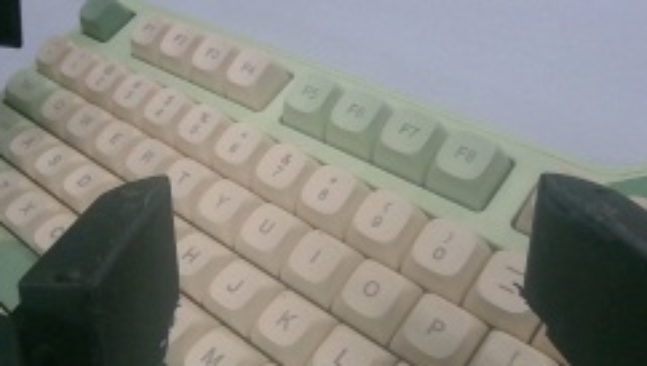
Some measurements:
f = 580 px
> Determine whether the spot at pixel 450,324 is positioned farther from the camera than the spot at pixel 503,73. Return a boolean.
False
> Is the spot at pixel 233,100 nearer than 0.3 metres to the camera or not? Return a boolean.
True
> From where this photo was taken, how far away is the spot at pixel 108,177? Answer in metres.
0.198
